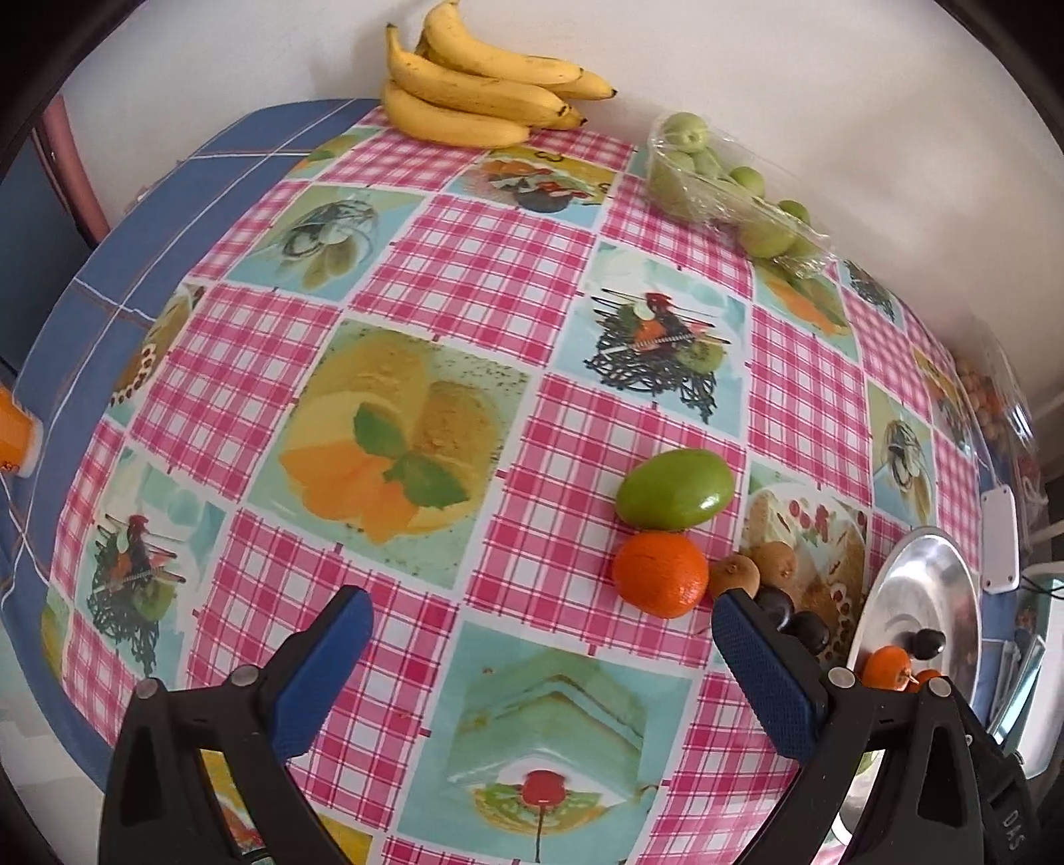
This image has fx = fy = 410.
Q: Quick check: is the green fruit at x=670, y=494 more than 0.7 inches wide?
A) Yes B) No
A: A
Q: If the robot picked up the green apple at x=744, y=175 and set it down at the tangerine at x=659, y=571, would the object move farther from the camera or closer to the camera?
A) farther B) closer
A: B
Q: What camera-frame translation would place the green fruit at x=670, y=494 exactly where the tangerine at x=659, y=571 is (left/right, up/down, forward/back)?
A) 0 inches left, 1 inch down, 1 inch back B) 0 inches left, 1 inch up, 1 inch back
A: A
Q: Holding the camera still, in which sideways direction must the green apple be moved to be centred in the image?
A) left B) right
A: A
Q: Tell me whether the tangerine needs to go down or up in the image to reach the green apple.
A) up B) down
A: A
